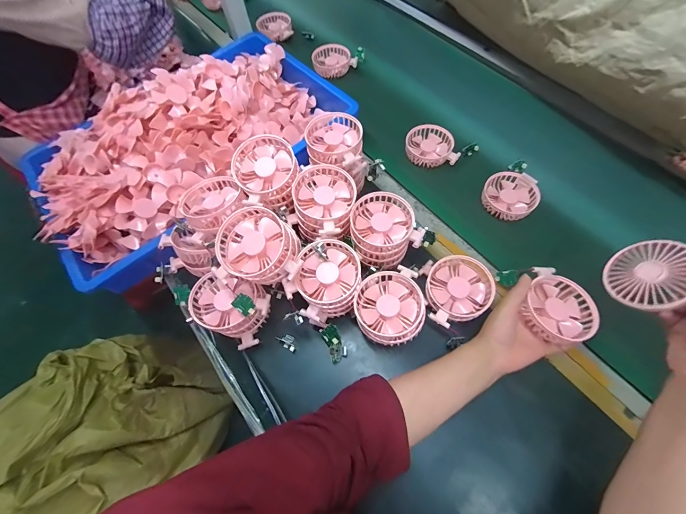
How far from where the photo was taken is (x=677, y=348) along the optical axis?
1.094 feet

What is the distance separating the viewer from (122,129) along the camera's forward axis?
1.706 ft

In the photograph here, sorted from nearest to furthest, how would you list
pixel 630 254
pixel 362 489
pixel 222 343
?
pixel 362 489
pixel 630 254
pixel 222 343

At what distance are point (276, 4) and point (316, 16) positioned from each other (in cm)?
13.4

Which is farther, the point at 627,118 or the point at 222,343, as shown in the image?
the point at 627,118

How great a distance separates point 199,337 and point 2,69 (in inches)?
32.97

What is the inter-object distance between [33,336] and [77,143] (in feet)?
4.354

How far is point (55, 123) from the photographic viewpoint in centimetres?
72.2

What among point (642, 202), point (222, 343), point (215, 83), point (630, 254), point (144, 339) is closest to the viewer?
point (630, 254)

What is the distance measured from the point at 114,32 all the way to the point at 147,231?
1.499 feet

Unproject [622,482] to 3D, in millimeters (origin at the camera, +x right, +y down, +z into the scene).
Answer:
(286, 231, 315)

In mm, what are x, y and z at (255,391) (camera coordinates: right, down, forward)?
(-130, 201, 459)

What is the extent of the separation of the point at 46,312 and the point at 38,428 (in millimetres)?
922

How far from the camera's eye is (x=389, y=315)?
41.0cm

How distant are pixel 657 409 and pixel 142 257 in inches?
27.12

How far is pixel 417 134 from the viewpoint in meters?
0.626

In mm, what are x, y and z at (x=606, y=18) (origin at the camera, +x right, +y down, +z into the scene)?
(488, -441, 571)

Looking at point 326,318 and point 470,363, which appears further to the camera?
point 326,318

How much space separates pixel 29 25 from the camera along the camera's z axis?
0.598m

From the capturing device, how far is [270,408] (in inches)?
17.51

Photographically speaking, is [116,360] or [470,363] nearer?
[470,363]

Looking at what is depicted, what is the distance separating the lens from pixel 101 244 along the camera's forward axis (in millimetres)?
509

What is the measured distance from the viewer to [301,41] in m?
0.829
